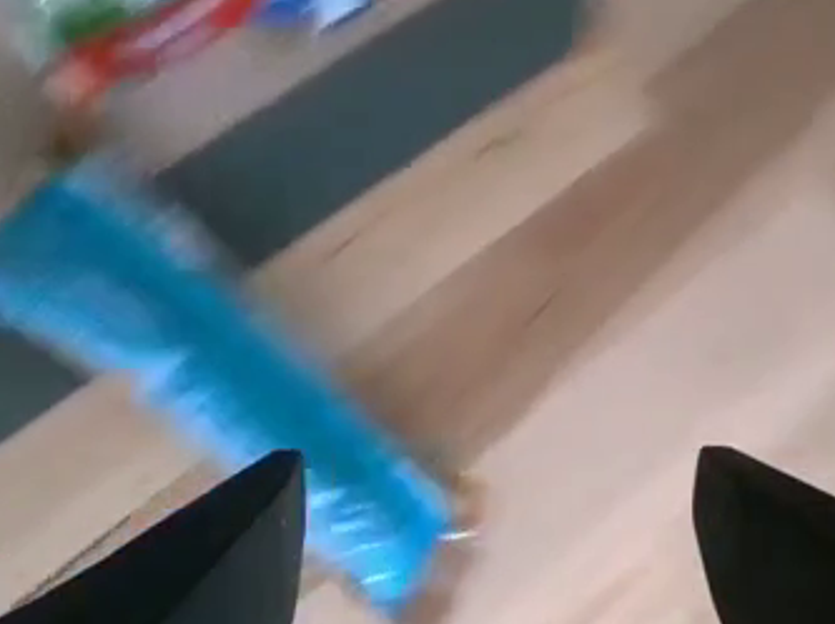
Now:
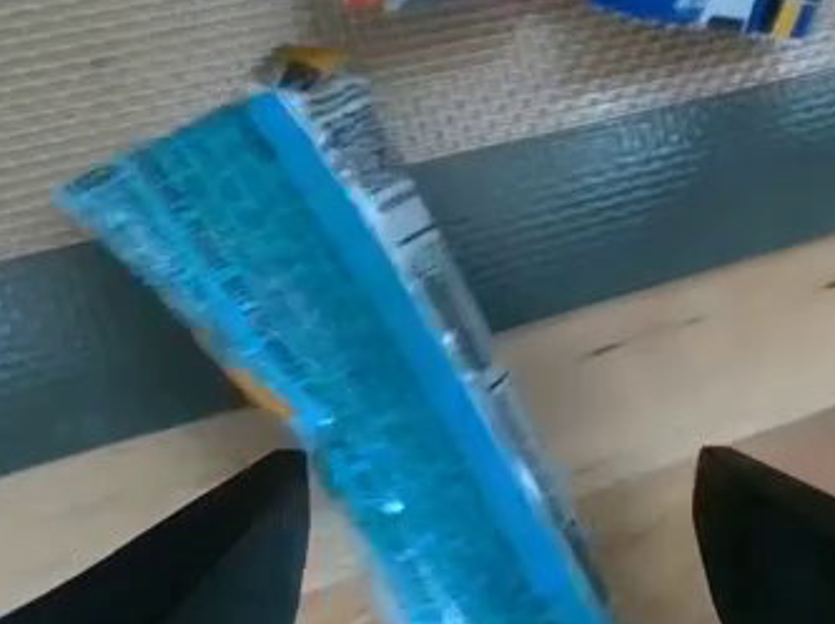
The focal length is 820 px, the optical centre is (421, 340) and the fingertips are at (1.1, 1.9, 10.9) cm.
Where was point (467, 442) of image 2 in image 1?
[259, 354]
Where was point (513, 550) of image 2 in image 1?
[308, 408]
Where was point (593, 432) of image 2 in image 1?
[341, 309]
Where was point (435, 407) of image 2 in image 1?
[231, 342]
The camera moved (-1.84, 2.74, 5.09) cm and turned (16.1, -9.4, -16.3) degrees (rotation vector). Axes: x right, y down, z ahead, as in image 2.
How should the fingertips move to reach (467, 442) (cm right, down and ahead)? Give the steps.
Same point in image 1: (259, 354)
Lens distortion: small
Corrected for the turn = (259, 354) rotated by (-16.1, 9.4, 16.3) degrees = (360, 558)
Disparity in y = 558 - 442 = 116 px
Pixels from centre = 558 - 340 = 218 px
Depth = (focal length · move down - pixels from centre · move ahead) / disparity = (820 · 2.74 - 218 · 5.09) / 116 = (2246.8 - 1109.62) / 116 = 1137.18 / 116 = 9.8 cm
Right of the camera = (x - centre x) · depth / focal length = (467 - 421) · 9.8 / 820 = 0.5 cm
Down from the camera = (y - centre y) · depth / focal length = (442 - 340) · 9.8 / 820 = 1.2 cm
Offset = (right, down, depth) - fingertips = (0.5, 1.2, 9.8) - (1.1, 1.9, 10.9) = (-0.6, -0.7, -1.1) cm
Between the fingers? yes
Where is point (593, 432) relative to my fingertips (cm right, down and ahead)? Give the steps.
Same point in image 1: (341, 309)
Lens distortion: small
Corrected for the turn = (341, 309) rotated by (-16.1, 9.4, 16.3) degrees = (453, 538)
Disparity in x = 453 - 593 = -140 px
Pixels from centre = 453 - 421 = 32 px
Depth = (focal length · move right - pixels from centre · move ahead) / disparity = (820 · (-1.84) - 32 · 5.09) / (-140) = (-1508.8 - 162.88) / (-140) = -1671.68 / (-140) = 11.9 cm
Right of the camera = (x - centre x) · depth / focal length = (593 - 421) · 11.9 / 820 = 2.5 cm
Down from the camera = (y - centre y) · depth / focal length = (432 - 340) · 11.9 / 820 = 1.3 cm
Offset = (right, down, depth) - fingertips = (2.5, 1.3, 11.9) - (1.1, 1.9, 10.9) = (1.4, -0.6, 1.0) cm
Between the fingers? maybe
